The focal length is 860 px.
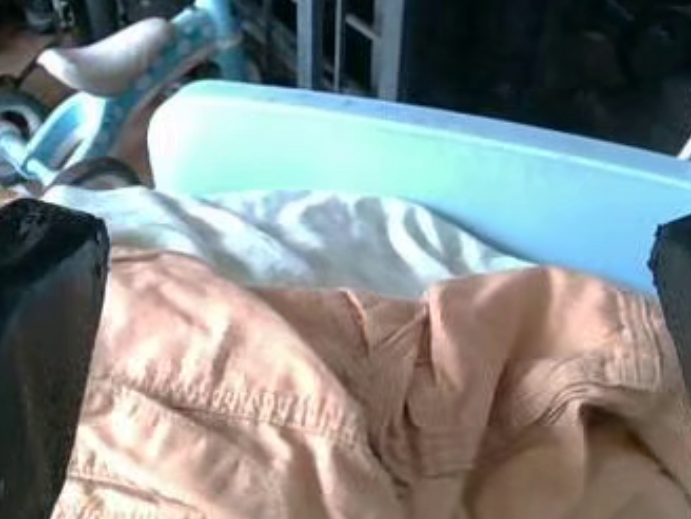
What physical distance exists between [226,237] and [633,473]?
19.6cm

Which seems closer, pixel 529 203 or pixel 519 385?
pixel 519 385

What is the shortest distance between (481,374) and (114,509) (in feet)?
0.456

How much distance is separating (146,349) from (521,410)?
0.456 feet

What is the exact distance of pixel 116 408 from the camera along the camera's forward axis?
281 millimetres

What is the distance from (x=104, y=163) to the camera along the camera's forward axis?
3.752 ft

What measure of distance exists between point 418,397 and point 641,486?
90mm

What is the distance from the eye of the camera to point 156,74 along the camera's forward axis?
125.1cm

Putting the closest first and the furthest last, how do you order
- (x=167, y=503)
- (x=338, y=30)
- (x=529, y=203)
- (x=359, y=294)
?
(x=167, y=503), (x=359, y=294), (x=529, y=203), (x=338, y=30)

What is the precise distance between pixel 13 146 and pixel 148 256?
3.353 feet

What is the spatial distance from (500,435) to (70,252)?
0.256 meters

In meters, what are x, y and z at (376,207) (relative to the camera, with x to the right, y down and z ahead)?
(0.017, -0.028, 0.457)

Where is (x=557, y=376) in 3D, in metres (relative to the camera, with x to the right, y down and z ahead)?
(0.079, 0.043, 0.325)

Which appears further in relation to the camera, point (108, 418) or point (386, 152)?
point (386, 152)

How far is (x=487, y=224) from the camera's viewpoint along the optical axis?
0.461 m

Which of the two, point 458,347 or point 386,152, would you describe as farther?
point 386,152

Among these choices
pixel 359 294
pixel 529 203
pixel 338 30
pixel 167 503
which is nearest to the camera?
pixel 167 503

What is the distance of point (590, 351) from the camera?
13.08 inches

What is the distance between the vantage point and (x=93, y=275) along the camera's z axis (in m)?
0.097

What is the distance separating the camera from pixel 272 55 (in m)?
1.414

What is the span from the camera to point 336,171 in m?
0.472

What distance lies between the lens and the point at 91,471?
0.277 meters

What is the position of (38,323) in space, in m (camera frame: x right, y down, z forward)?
(-0.028, 0.006, 0.079)
